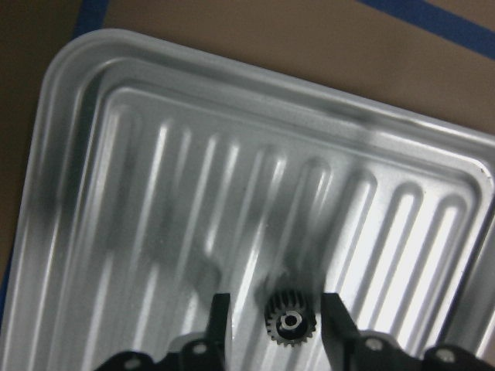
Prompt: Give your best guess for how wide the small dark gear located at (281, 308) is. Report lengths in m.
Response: 0.021 metres or so.

